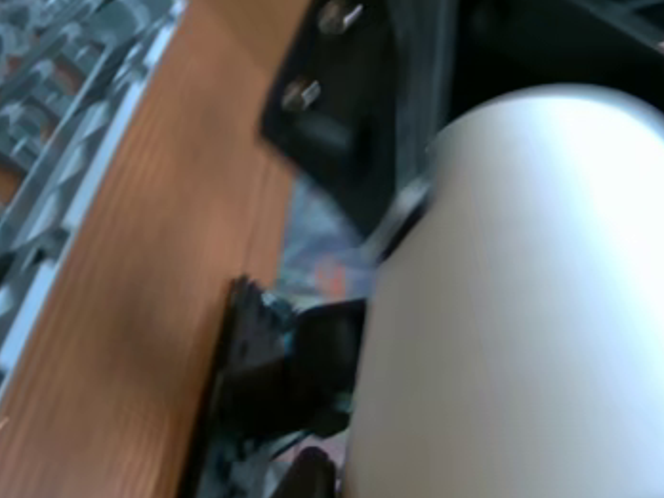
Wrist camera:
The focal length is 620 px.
(1) What's the camera depth reading for pixel (296, 12) (millimeters)?
Solution: 813
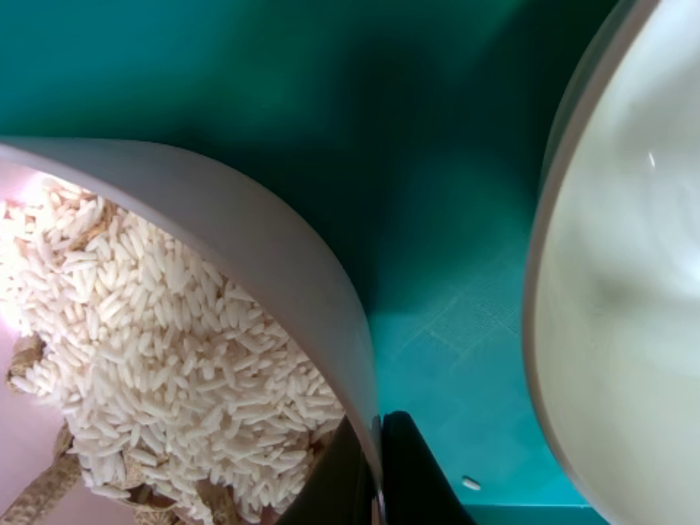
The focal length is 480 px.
(2) What's the camera depth reading for pixel (5, 51) (millimeters)?
Solution: 102
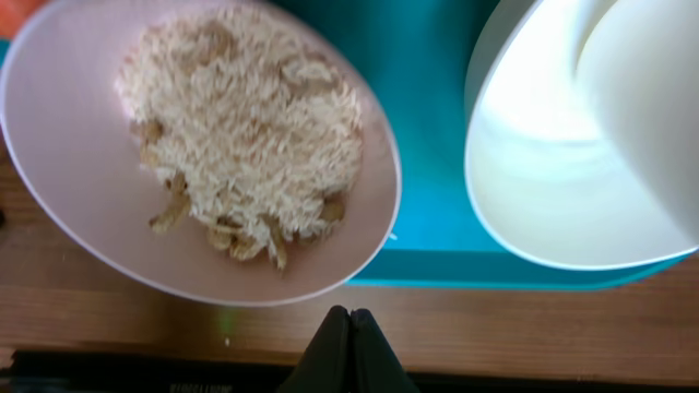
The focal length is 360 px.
(3) What's the camera depth reading for pixel (668, 240) (millimeters)?
Solution: 129
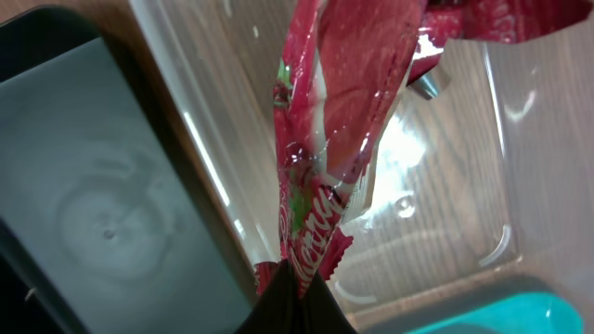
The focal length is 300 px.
(4) What's the camera depth reading for pixel (515, 291) (millimeters)?
Solution: 260
